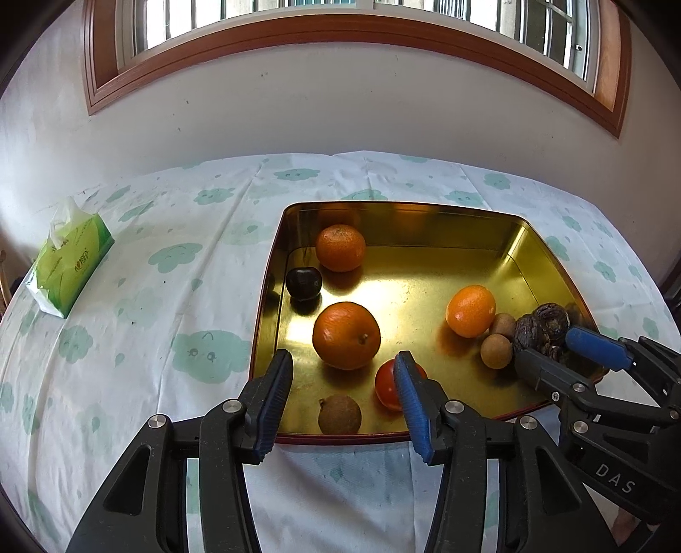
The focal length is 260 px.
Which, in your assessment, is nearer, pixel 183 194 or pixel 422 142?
pixel 183 194

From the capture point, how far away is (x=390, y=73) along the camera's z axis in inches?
15.19

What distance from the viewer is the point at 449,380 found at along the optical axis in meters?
0.160

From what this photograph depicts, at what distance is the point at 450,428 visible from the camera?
68mm

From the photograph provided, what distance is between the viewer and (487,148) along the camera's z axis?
483mm

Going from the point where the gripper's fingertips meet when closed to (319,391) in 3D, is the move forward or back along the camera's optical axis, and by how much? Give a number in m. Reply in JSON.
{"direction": "forward", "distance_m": 0.025}

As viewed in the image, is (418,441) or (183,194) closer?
(418,441)

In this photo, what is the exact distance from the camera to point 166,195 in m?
0.335

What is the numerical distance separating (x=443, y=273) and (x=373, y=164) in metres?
0.237

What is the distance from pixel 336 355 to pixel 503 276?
0.191 m

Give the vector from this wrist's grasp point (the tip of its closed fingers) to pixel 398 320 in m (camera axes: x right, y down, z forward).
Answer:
(0.043, -0.011, 0.062)

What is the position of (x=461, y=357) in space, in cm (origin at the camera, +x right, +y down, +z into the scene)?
(8.6, 5.1, 17.1)

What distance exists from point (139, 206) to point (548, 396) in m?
0.527

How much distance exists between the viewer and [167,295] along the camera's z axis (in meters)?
0.202

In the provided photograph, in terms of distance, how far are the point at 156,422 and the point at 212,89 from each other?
0.625 m

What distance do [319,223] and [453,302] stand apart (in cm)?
12.9

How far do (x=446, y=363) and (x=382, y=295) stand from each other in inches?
2.92

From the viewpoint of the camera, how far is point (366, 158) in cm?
38.9

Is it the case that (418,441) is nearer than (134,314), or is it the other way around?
(418,441)

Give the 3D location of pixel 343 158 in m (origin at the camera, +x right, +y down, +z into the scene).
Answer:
(0.002, -0.211, 0.389)

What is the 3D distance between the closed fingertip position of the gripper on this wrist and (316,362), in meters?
0.044

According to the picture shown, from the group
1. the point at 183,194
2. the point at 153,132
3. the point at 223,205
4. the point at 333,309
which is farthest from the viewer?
the point at 153,132

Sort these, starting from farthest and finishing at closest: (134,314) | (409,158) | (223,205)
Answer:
(409,158), (223,205), (134,314)

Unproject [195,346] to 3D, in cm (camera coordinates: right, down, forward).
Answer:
(-11.0, 4.4, 17.1)

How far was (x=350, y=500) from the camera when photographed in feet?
0.360

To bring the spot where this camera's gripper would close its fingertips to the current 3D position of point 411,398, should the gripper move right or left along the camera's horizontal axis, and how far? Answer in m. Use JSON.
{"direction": "right", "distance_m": 0.026}

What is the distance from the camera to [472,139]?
472 mm
